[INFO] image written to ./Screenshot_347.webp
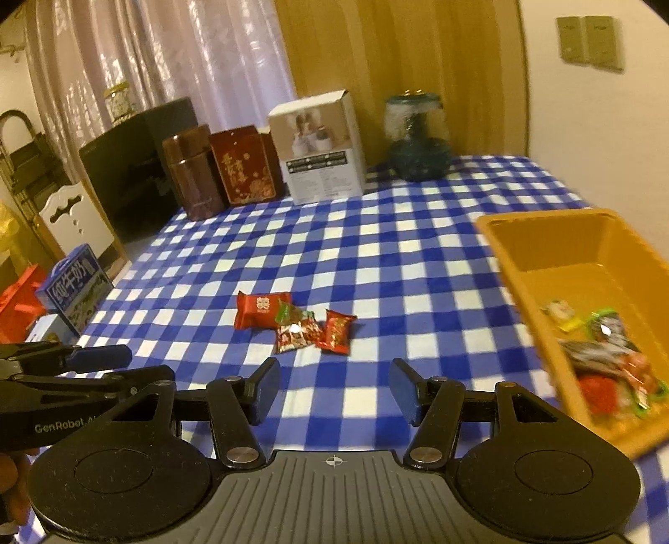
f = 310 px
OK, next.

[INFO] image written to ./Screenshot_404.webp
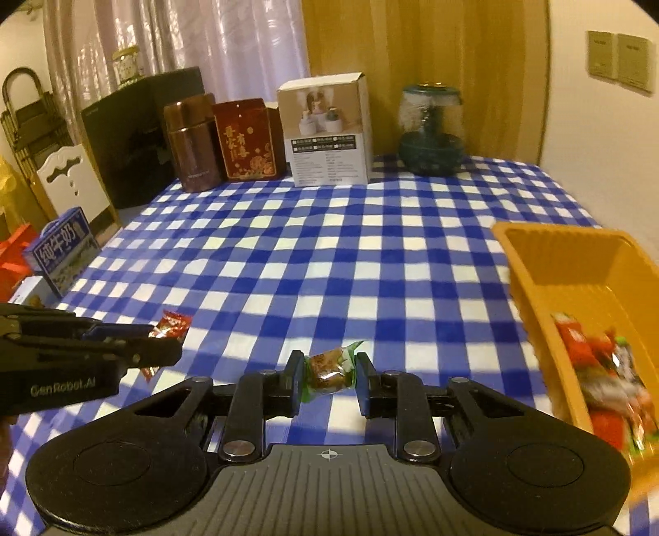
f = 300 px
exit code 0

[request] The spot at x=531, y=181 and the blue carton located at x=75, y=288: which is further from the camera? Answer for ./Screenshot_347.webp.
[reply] blue carton located at x=75, y=288
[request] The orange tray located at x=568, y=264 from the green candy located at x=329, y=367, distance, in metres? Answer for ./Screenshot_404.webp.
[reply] 0.303
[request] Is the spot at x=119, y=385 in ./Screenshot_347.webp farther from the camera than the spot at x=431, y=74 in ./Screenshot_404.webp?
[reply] no
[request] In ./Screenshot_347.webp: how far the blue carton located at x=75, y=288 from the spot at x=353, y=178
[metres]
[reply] 0.847
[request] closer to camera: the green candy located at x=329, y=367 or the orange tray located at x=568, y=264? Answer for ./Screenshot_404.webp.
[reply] green candy
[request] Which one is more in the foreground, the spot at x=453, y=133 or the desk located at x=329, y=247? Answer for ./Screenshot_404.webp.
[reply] desk located at x=329, y=247
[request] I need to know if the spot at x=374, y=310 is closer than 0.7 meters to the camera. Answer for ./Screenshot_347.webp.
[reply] yes
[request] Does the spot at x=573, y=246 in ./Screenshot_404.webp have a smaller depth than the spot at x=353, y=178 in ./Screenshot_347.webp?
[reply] yes
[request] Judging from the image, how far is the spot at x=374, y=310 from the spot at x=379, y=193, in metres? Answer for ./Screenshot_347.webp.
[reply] 0.290
